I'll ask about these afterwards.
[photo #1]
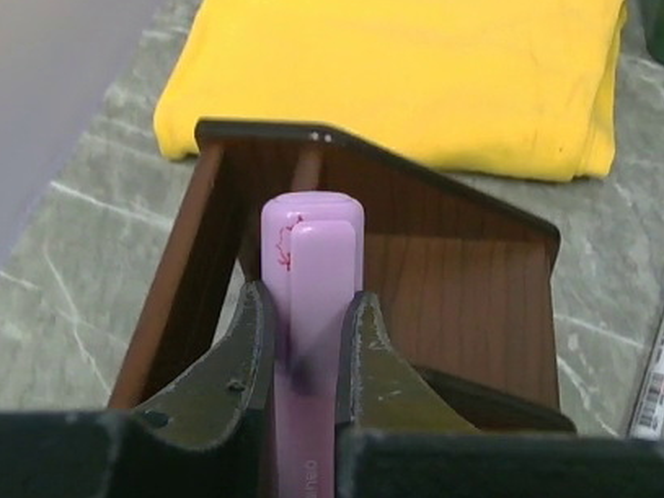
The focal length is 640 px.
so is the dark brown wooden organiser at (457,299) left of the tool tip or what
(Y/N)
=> N
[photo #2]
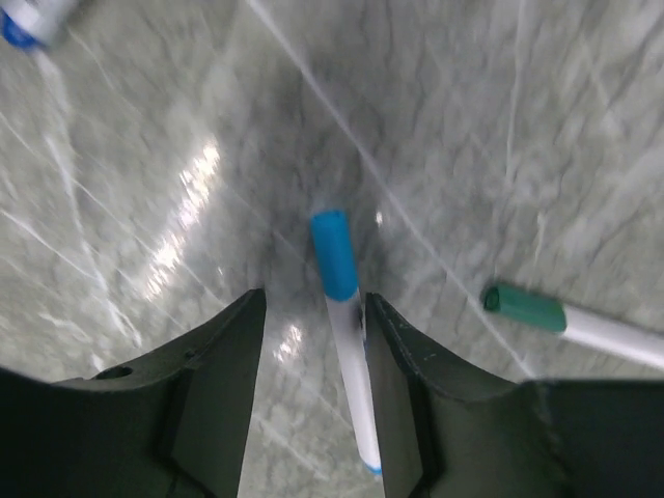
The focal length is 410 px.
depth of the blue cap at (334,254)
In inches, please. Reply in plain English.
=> It's roughly 5.5 inches from the lens.
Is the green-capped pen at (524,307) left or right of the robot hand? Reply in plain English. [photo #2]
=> Looks like right.
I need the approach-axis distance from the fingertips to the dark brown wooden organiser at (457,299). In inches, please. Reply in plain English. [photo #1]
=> Roughly 1.8 inches ahead of the tips.
